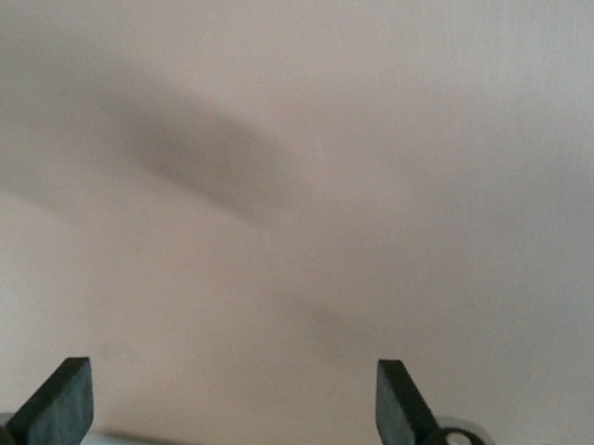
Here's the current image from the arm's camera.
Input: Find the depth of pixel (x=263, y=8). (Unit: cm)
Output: 19.5
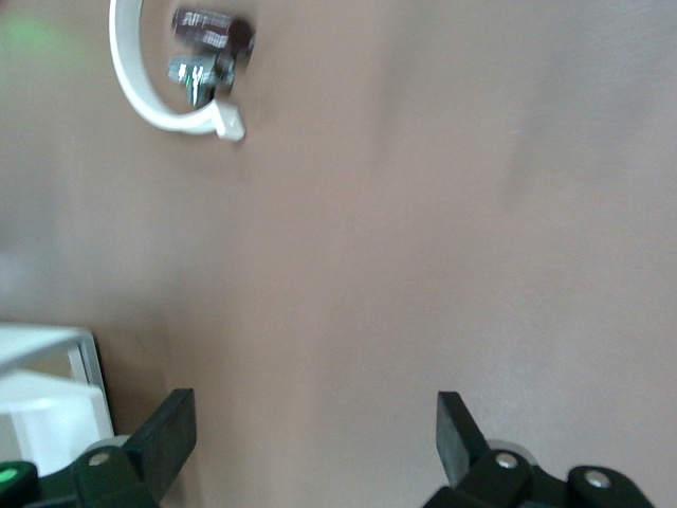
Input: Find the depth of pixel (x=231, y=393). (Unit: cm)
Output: 40.2
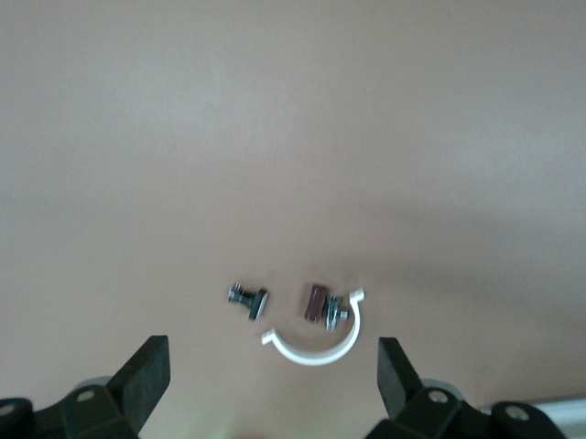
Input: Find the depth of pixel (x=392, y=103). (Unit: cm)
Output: 55.9
